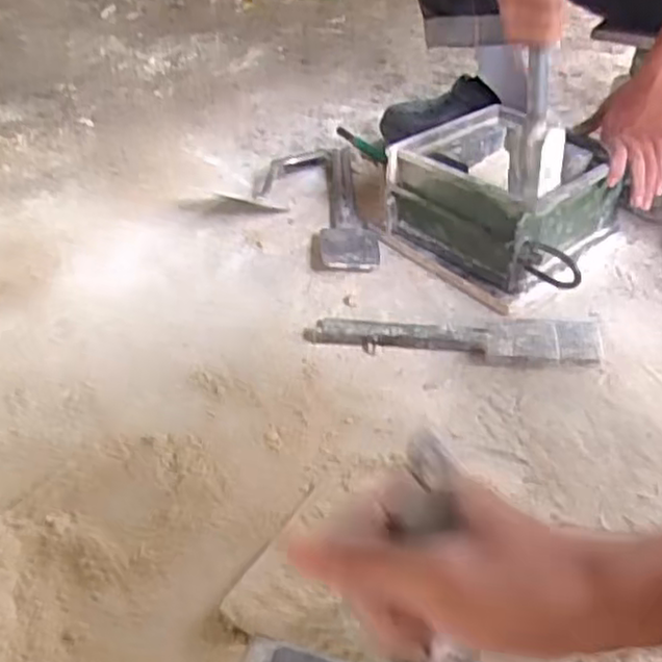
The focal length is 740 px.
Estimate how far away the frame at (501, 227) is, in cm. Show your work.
Opposite edges: (392, 146), (582, 255)
True span ≈ 29.2 cm
Span in pixels = sqrt((582 - 392)^2 + (255 - 146)^2) = 219 px
Distance from the camera = focal length * true span / span in pixels = 740 * 29.2 / 219 = 98.7 cm
